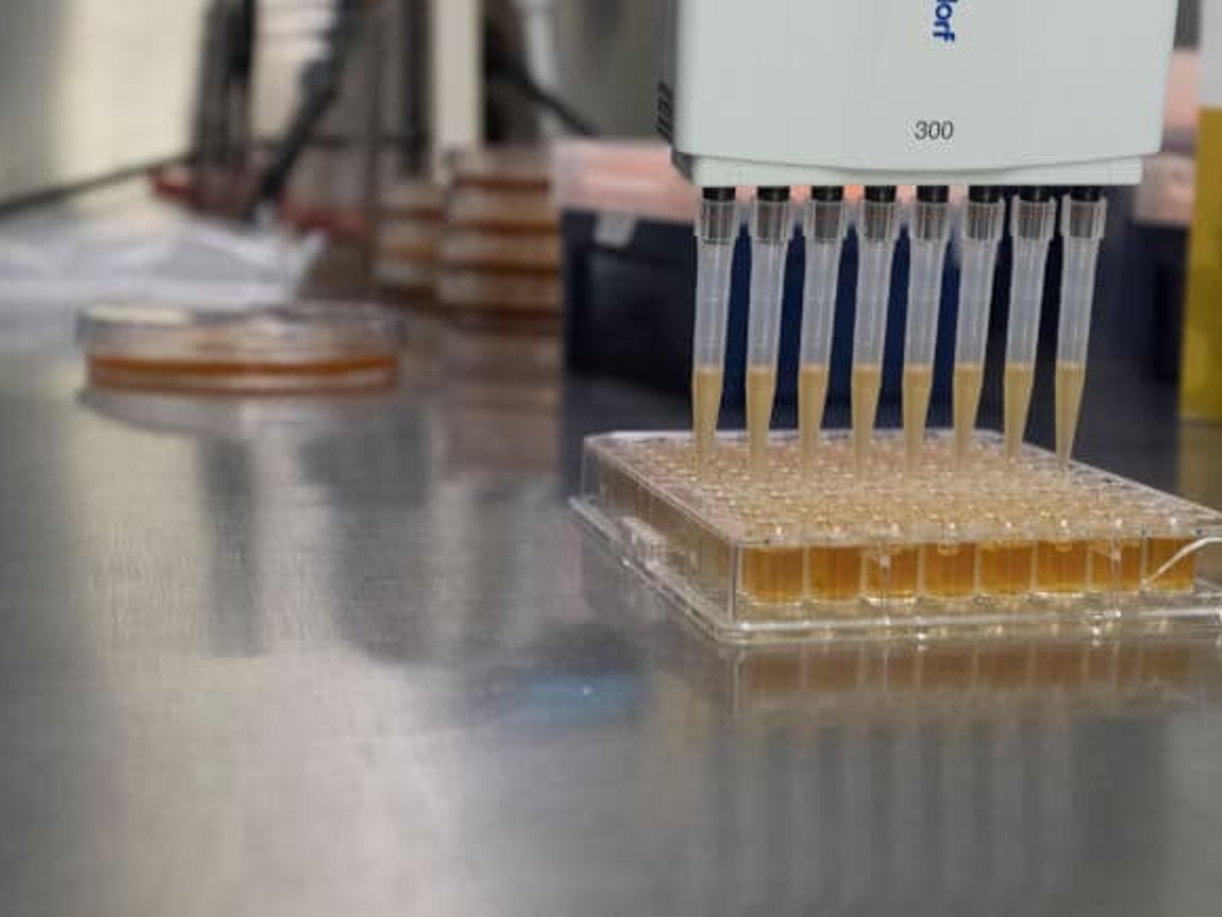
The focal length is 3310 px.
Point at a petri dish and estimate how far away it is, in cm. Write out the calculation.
Position in the image: (241, 350)
Opposite edges: (76, 342), (401, 346)
Apparent size = sqrt((401 - 76)**2 + (346 - 342)**2) = 325 px
Actual size ~ 8.5 cm
Depth = focal length * actual size / apparent size = 3310 * 8.5 / 325 = 86.6 cm
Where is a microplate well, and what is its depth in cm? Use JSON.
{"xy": [909, 538], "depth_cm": 55.8}
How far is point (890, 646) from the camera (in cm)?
54.7
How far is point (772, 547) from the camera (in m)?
0.55
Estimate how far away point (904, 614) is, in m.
0.56
